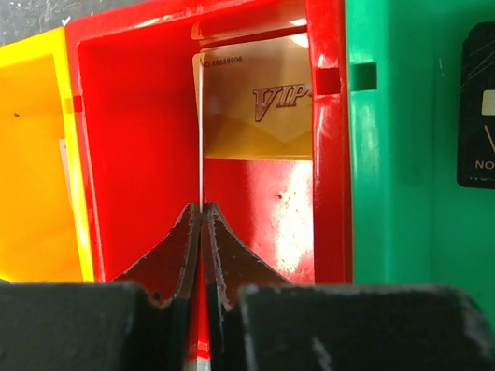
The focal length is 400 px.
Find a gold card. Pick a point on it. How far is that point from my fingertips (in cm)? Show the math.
Where the fingertips would meet: pixel (202, 211), depth: about 14.9 cm
Gold card: pixel (255, 74), depth: about 19.1 cm
Ahead = object depth - fingertip depth = 19.1 - 14.9 = 4.2 cm
Right of the fingertips: about 2.5 cm
Down from the fingertips: about -6.0 cm
Straight-line distance = sqrt(ahead^2 + right^2 + down^2) = sqrt(4.2^2 + 2.5^2 + (-6.0)^2) = 7.7 cm
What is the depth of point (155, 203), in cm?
20.8
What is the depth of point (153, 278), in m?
0.079
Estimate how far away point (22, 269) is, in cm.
27.8
